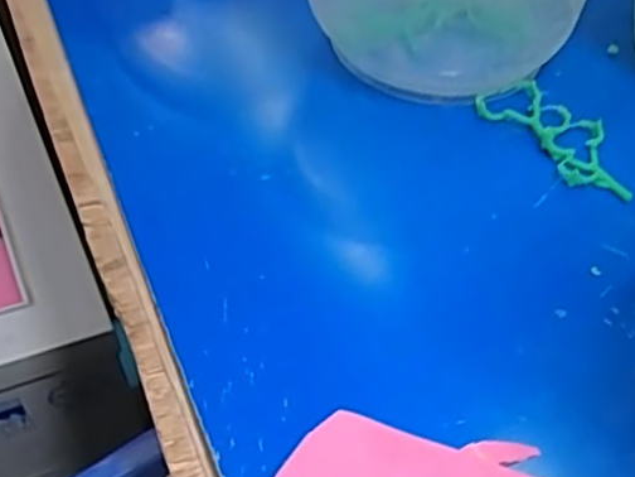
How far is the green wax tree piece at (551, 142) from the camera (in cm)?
29.1
